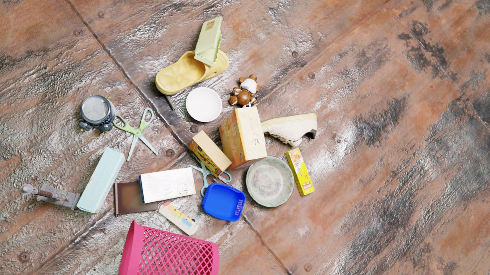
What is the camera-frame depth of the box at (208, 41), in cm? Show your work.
Opposite edges: (219, 16), (208, 65)
True span across the line of sight ~ 15.6 cm
Span in the image = sqrt((219 - 208)**2 + (65 - 16)**2) = 50 px
Focal length ~ 350 px
Depth = focal length * true span / span in the image = 350 * 15.6 / 50 = 109.2 cm
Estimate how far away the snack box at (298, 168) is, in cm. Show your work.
Opposite edges: (291, 149), (308, 194)
True span across the line of sight ~ 15.2 cm
Span in the image = sqrt((308 - 291)**2 + (194 - 149)**2) = 48 px
Depth = focal length * true span / span in the image = 350 * 15.2 / 48 = 110.8 cm
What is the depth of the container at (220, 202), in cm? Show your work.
Opposite edges: (204, 195), (243, 208)
True span across the line of sight ~ 12.0 cm
Span in the image = sqrt((243 - 204)**2 + (208 - 195)**2) = 41 px
Depth = focal length * true span / span in the image = 350 * 12.0 / 41 = 102.4 cm
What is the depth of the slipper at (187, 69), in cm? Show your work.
Opposite edges: (155, 84), (226, 54)
True span across the line of sight ~ 23.5 cm
Span in the image = sqrt((226 - 155)**2 + (84 - 54)**2) = 77 px
Depth = focal length * true span / span in the image = 350 * 23.5 / 77 = 106.8 cm
